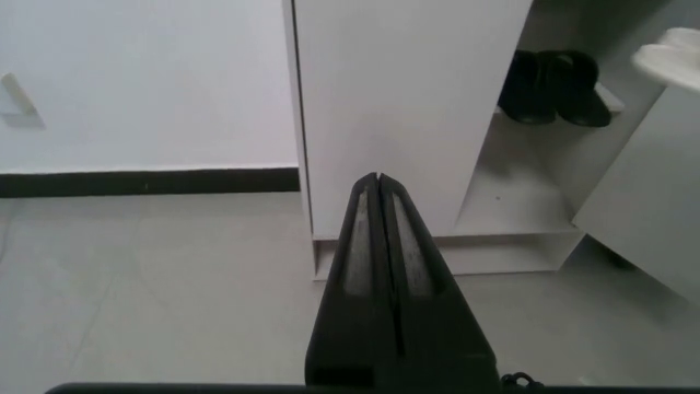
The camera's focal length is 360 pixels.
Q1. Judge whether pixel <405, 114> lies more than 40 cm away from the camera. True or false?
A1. True

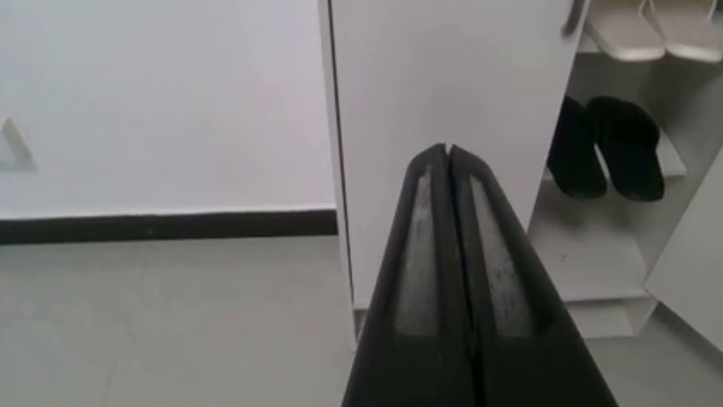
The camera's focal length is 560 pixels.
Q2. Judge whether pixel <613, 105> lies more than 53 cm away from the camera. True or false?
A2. True

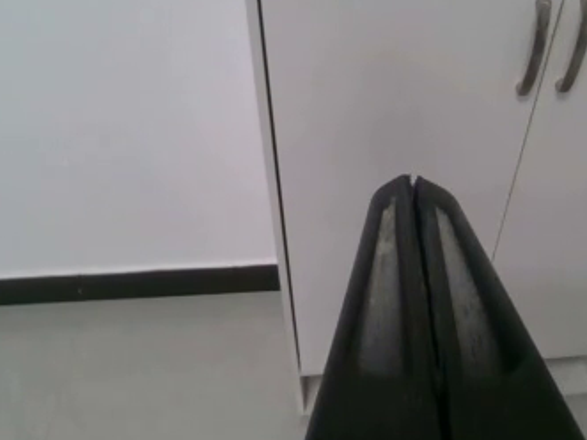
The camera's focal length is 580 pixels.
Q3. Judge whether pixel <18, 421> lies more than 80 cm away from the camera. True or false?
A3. True

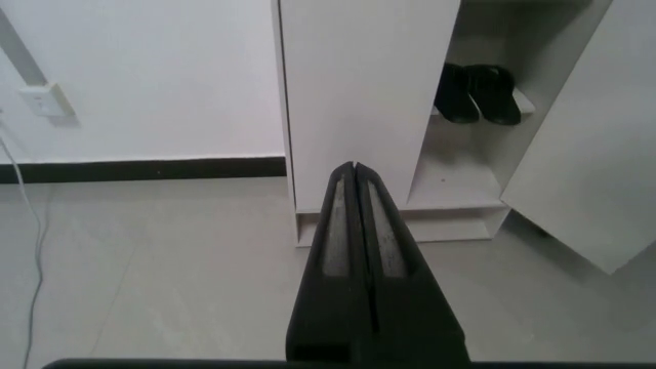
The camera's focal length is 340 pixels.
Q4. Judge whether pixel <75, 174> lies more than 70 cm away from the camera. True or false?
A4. True

